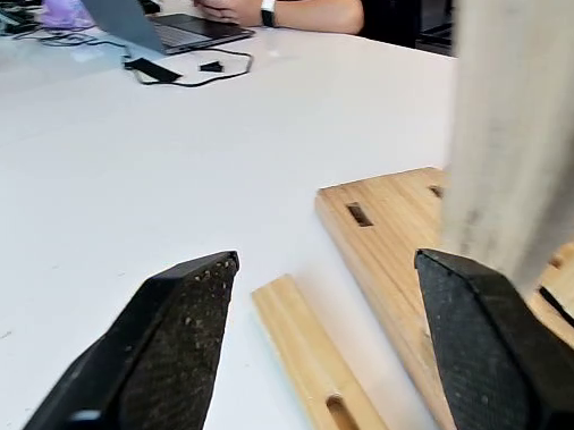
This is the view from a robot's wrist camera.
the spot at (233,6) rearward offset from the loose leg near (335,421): 28.1in
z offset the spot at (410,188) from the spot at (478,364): 9.9in
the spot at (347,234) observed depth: 10.4in
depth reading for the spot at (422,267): 3.6in
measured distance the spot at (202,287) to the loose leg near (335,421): 4.9in
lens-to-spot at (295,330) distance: 7.8in
